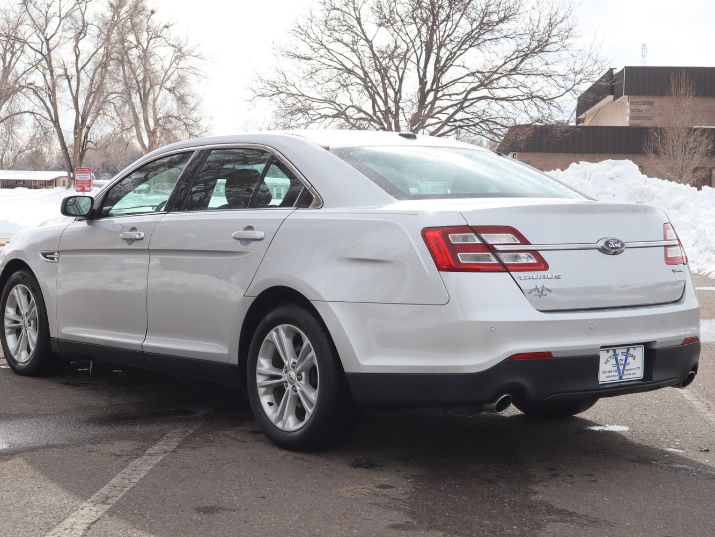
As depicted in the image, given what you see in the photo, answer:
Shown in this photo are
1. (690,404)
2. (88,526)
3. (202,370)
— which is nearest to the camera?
(88,526)

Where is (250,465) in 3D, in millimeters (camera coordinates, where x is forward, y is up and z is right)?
(4208, -943, -512)

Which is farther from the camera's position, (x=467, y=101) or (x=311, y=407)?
(x=467, y=101)

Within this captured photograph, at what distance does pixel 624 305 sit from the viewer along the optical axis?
4.10 metres

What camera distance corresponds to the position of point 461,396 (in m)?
3.81

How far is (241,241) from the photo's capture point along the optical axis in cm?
464

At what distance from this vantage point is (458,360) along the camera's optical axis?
12.4 feet

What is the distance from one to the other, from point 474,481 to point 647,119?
51247 millimetres

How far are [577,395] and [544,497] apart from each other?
0.47 metres

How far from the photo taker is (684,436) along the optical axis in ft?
16.3

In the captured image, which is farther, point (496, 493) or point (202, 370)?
point (202, 370)

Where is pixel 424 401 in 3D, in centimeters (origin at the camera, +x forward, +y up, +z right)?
(391, -59, 30)

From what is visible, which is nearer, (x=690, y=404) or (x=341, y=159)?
(x=341, y=159)

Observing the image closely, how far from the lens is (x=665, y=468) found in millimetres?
4312

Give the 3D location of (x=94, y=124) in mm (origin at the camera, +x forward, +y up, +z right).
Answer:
(58560, 9602, -17590)

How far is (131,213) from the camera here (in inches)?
221

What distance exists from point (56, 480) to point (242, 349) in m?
1.18

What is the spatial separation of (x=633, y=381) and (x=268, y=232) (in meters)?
1.92

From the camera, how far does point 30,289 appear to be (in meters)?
6.32

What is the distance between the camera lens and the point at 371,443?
184 inches

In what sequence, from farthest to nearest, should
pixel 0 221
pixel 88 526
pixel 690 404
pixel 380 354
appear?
pixel 0 221, pixel 690 404, pixel 380 354, pixel 88 526

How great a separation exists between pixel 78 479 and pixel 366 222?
5.76ft

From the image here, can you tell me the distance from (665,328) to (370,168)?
1.64m
